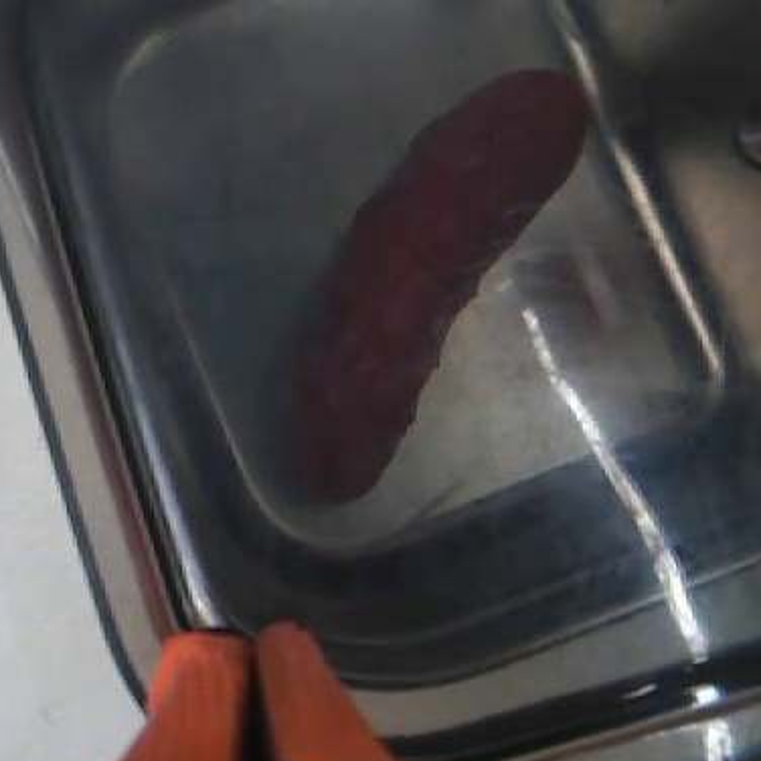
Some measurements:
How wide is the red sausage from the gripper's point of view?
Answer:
0.028 m
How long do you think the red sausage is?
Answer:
0.095 m
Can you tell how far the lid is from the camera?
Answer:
0.204 m
